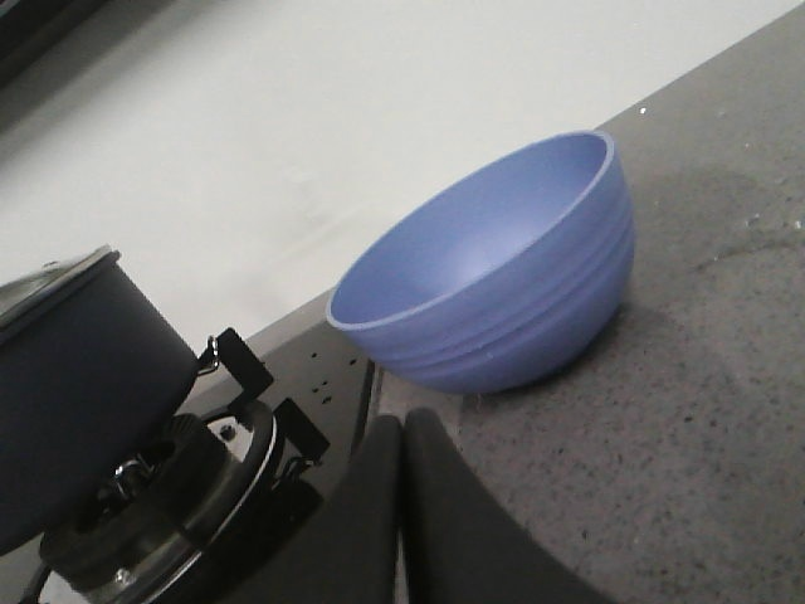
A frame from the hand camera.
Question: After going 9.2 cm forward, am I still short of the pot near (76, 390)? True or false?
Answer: true

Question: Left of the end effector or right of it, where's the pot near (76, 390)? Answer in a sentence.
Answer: The answer is left.

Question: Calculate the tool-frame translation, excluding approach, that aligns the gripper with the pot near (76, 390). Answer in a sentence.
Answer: The gripper should go 15.2 cm to the left and 7.5 cm down.

